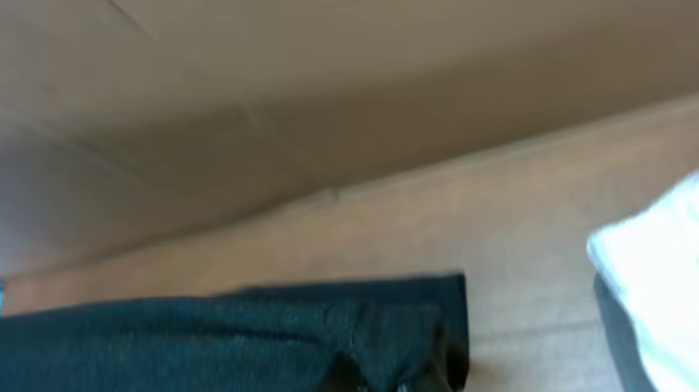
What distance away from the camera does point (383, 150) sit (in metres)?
0.526

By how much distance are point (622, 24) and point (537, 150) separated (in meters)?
0.142

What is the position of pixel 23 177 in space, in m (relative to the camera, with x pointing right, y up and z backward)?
(-0.316, 0.019, -0.524)

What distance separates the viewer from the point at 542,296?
43.8 cm

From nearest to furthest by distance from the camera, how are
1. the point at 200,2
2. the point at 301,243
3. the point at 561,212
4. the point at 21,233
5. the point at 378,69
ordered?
the point at 200,2 < the point at 378,69 < the point at 561,212 < the point at 301,243 < the point at 21,233

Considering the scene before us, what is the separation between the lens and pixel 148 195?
572mm

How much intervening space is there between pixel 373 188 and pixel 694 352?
13.04 inches

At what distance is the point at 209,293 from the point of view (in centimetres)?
59.3

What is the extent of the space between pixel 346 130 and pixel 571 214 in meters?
0.219

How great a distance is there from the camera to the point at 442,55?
0.412 m

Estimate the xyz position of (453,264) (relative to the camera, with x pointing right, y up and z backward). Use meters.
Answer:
(0.098, -0.063, -0.484)

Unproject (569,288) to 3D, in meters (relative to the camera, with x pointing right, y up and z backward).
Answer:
(0.186, -0.078, -0.430)

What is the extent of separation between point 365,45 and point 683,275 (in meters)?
0.269

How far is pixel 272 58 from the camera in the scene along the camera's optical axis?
1.323ft

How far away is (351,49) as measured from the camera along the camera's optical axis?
399 millimetres

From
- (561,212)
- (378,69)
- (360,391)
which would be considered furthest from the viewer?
(561,212)

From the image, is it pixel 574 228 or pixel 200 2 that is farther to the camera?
pixel 574 228

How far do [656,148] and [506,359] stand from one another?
22.9 centimetres

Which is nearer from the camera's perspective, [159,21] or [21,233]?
[159,21]

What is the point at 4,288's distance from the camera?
2.472ft

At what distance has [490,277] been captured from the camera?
1.524ft

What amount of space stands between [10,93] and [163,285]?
0.285 m

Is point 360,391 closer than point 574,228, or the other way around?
point 360,391
